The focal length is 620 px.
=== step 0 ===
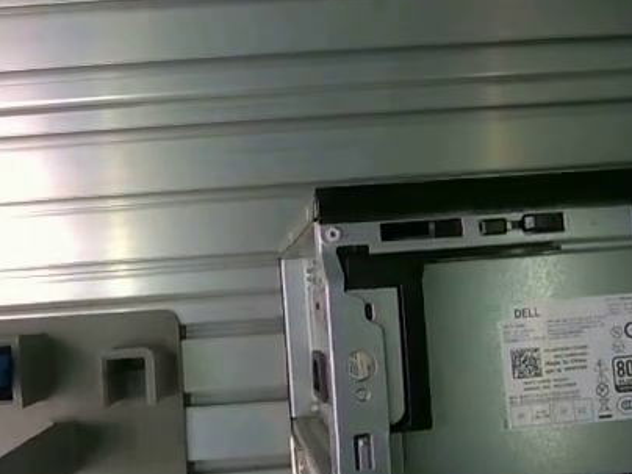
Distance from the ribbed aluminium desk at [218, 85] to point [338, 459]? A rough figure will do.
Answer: 0.25 m
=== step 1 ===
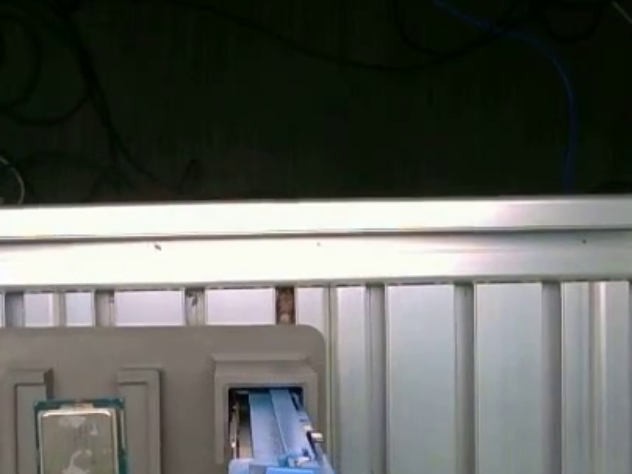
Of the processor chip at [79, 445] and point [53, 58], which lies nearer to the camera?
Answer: The processor chip at [79, 445]
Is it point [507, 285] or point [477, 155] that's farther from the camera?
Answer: Point [477, 155]
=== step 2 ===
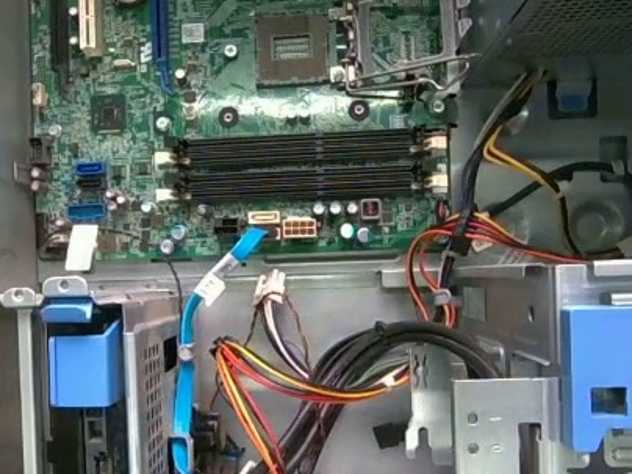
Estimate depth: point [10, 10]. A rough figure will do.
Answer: 0.35 m
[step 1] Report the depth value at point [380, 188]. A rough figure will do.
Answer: 1.14 m
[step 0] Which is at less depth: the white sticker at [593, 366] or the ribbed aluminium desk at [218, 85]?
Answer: The white sticker
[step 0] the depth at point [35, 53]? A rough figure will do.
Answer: 0.36 m
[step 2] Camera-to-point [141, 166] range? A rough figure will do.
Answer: 0.36 m
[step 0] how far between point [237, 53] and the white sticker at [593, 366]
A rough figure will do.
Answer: 0.26 m
